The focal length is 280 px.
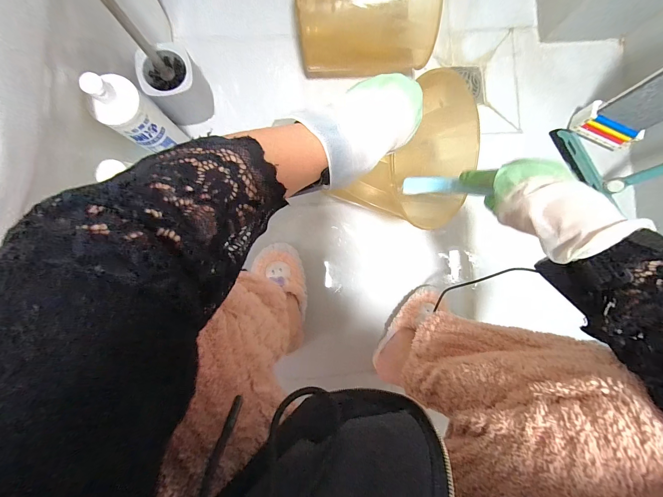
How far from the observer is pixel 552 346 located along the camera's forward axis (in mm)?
332

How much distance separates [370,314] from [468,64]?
2.163 ft

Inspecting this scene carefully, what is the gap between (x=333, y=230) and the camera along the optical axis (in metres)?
0.677

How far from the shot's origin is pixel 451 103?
47.4cm

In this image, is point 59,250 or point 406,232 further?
point 406,232

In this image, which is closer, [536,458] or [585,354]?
[536,458]

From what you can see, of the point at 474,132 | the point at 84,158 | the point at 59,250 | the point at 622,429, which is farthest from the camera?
the point at 474,132

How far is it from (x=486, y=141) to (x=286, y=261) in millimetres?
584

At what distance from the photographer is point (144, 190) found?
151 mm

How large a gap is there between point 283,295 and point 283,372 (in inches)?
8.79

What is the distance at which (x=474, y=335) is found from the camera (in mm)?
430

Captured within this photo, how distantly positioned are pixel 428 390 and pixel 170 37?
34.87 inches

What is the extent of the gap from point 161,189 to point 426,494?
0.818ft

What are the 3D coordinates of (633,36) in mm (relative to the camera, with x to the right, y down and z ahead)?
(706, -495, 664)

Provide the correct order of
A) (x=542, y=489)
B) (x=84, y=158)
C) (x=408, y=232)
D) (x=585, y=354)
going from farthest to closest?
(x=408, y=232) > (x=84, y=158) > (x=585, y=354) > (x=542, y=489)

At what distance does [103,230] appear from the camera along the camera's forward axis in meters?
0.139

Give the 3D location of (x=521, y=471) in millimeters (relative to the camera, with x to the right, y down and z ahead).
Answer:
(174, 204, 260)

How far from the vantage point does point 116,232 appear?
0.140 meters

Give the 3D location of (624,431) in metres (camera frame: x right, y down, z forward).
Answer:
(0.224, 0.140, 0.217)

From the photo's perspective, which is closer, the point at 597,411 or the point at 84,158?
the point at 597,411

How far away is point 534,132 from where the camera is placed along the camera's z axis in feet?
2.282

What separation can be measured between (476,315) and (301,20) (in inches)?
28.62

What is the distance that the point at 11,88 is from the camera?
271 mm
